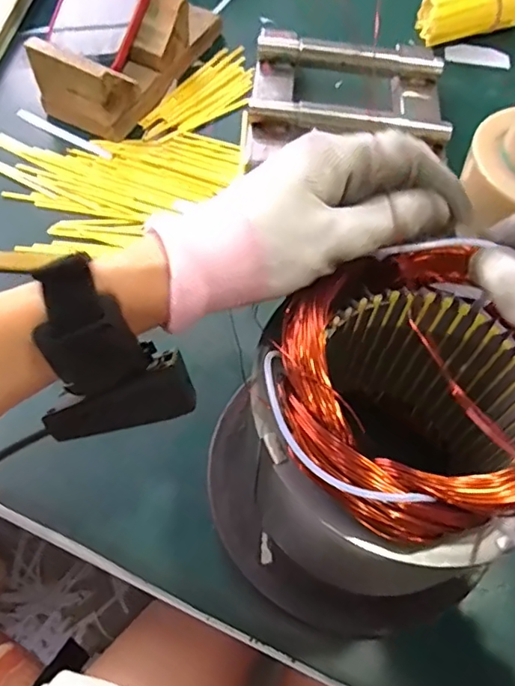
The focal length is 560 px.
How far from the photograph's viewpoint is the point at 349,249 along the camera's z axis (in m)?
0.238

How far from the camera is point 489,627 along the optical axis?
34.9 centimetres

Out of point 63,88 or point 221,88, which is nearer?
point 63,88

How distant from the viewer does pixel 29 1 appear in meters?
0.622

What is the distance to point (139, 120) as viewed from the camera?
0.548 m

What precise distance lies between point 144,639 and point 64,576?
1.828 feet

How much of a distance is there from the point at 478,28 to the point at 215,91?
0.297 m

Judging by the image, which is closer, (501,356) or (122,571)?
(501,356)

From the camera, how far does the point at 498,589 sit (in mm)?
356

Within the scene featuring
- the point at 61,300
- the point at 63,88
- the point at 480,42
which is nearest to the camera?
the point at 61,300

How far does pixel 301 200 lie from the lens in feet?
0.782

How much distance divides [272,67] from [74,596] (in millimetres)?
903

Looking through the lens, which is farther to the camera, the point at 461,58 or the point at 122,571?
the point at 461,58

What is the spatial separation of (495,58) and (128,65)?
15.19 inches

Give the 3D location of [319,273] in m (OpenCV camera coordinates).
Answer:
(0.026, -0.029, 0.240)

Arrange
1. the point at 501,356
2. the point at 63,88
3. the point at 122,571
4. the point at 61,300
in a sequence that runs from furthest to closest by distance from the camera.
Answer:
the point at 63,88 → the point at 122,571 → the point at 501,356 → the point at 61,300

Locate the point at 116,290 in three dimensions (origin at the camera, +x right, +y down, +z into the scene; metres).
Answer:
(-0.057, -0.021, 0.233)

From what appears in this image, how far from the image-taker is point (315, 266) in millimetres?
237

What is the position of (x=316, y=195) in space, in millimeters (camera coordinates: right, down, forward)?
(25, -61, 242)

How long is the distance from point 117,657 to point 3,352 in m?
0.413

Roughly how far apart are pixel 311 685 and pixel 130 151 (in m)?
0.514

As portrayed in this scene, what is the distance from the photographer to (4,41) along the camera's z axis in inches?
23.13

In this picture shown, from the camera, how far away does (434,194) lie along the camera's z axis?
249 millimetres
